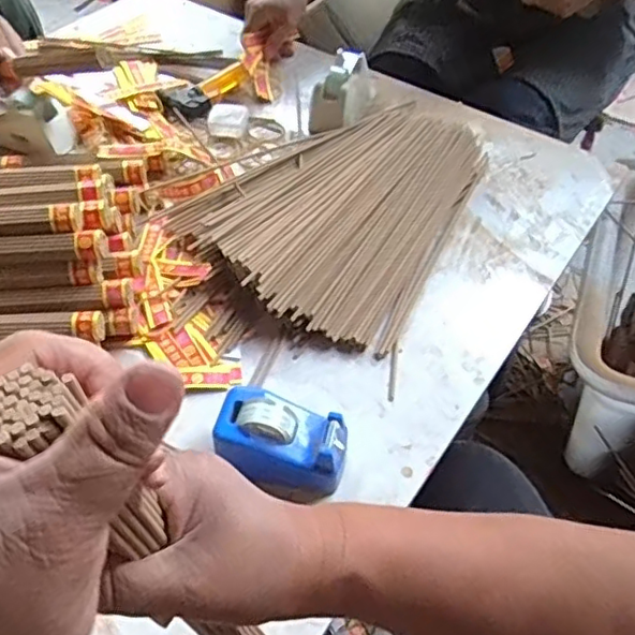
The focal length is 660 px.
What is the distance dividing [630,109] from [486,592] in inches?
60.59

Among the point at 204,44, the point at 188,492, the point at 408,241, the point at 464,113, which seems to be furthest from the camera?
the point at 204,44

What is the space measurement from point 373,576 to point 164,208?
52.2 centimetres

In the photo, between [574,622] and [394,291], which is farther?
[394,291]

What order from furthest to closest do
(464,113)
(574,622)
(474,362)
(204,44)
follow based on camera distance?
(204,44), (464,113), (474,362), (574,622)

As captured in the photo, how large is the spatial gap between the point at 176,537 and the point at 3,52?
0.726 m

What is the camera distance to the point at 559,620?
0.283m

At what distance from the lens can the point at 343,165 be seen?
71.1cm

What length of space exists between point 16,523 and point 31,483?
0.010 meters

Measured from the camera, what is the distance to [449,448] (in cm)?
55.5

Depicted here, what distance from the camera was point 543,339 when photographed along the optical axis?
112.9cm

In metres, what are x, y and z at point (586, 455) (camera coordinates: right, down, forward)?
(0.356, 0.183, 0.877)

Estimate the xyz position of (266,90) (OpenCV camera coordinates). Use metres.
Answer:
(-0.067, -0.297, 0.867)

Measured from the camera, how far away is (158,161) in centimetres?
75.3

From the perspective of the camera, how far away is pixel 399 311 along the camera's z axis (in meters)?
0.627

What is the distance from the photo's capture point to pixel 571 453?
92.3cm

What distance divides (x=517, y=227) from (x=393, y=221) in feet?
0.459

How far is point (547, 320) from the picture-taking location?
1151mm

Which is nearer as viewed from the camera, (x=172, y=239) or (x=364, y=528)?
(x=364, y=528)

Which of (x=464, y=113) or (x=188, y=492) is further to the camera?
(x=464, y=113)

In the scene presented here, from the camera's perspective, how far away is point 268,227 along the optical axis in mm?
649

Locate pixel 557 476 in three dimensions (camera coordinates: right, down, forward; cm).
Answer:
(36.0, 23.9, 99.4)

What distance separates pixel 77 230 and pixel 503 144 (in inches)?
19.76
